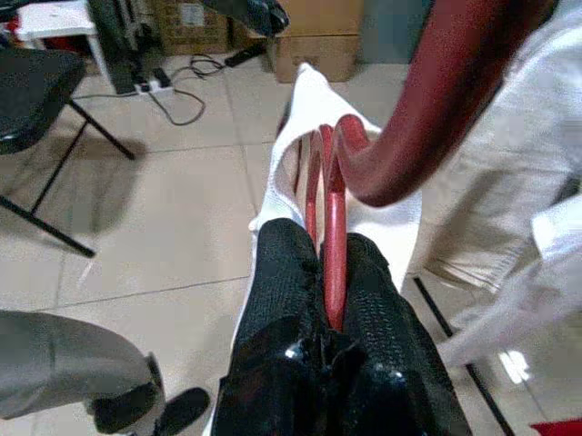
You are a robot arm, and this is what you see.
I'm trying to figure out if the black chair at (37,81) or the red bar at (333,263) is closer to the camera. Which?
red bar
Depth estimate for the point at (454,245), please. Measure in millimeters. Roughly is fine.
551
What's the camera-distance offset of the point at (78,231) beyond the point at (536,88) (millimeters)? Roughly is fine.
653
Tell which is farther away: the point at (364,239) or the point at (566,126).
point at (566,126)
depth check: the point at (251,188) vs the point at (487,123), which is farther
point at (251,188)
How far is the point at (566,126) to the red bar at (333,263) (millimeters)? Roughly is fine.
492
